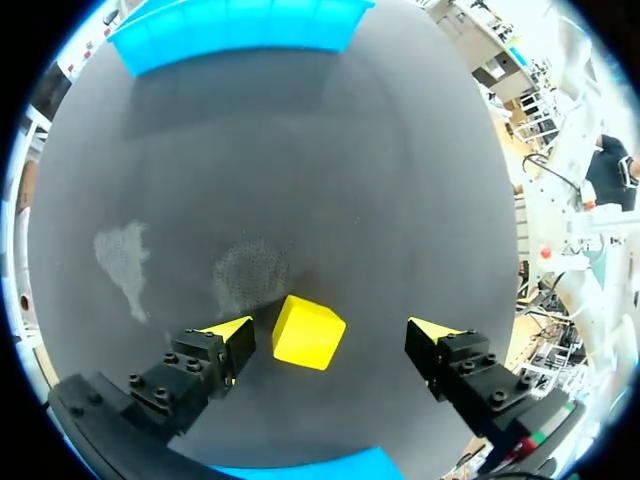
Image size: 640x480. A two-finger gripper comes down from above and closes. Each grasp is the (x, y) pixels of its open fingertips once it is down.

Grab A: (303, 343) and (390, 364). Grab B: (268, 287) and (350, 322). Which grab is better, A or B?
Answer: B

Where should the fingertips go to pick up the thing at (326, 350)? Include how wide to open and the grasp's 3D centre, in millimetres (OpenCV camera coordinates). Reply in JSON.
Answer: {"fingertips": [[252, 290], [358, 326]], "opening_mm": 70, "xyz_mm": [-12, 40, 120]}

